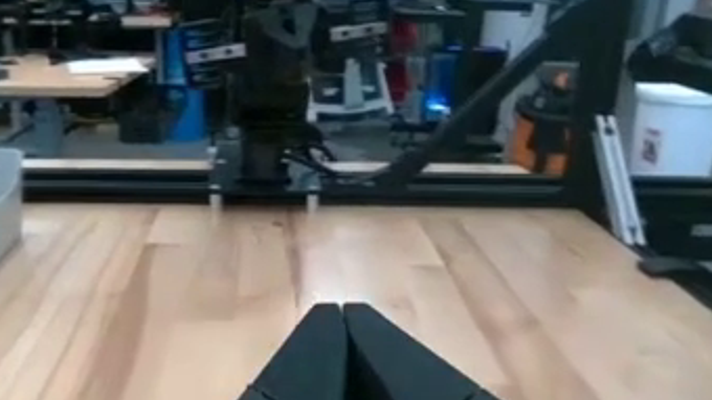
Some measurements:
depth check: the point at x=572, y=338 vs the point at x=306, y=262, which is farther point at x=306, y=262
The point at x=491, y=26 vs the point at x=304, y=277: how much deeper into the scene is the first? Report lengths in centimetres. 325.9
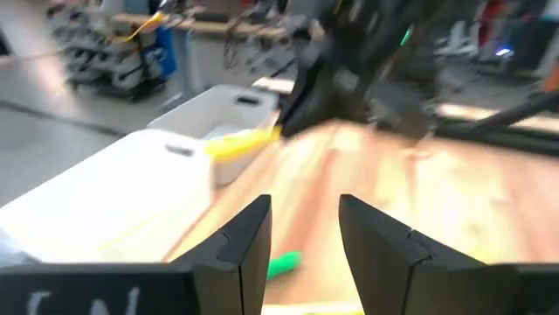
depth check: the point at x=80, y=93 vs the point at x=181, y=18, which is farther point at x=80, y=93
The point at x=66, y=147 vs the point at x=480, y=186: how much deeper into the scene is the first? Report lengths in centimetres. 165.2
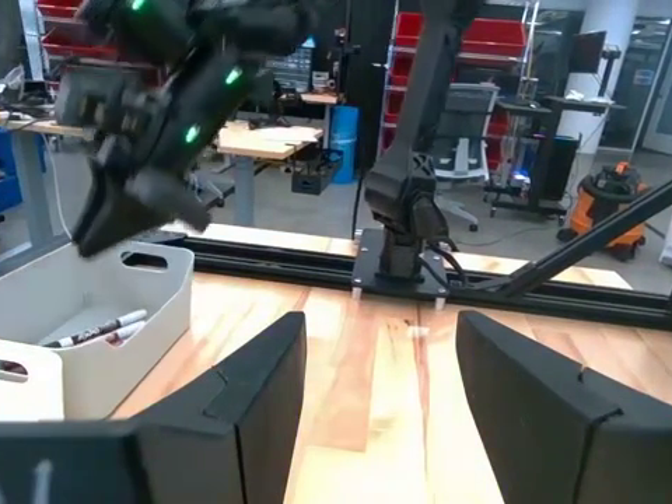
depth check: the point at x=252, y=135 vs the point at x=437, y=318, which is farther point at x=252, y=135
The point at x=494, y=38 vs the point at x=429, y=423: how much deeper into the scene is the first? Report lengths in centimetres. 299.4
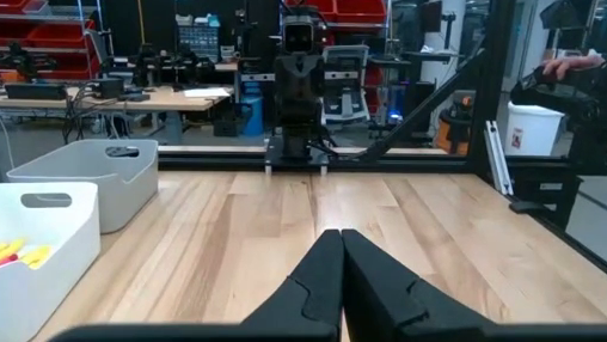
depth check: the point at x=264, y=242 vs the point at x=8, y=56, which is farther point at x=8, y=56
